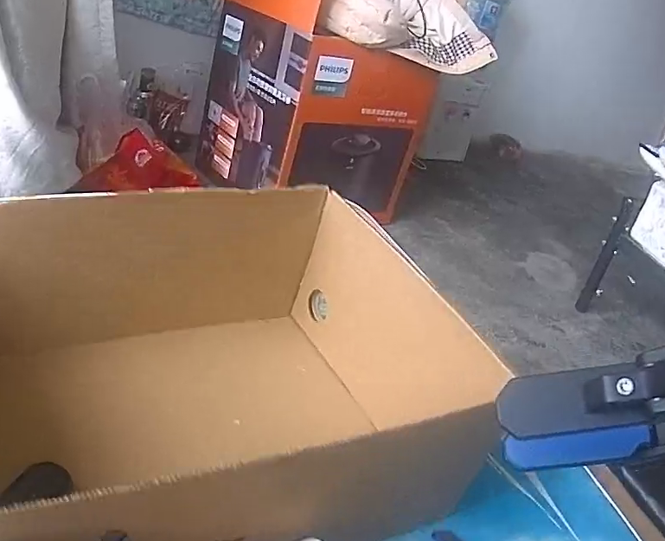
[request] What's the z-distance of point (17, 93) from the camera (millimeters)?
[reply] 1163 millimeters
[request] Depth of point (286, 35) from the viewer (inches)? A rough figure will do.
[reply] 57 inches
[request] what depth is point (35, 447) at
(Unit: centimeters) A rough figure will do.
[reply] 34 centimeters
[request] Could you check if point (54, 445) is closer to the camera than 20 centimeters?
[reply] no
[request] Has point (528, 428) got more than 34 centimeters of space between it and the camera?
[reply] no
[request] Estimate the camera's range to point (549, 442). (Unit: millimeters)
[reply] 192 millimeters
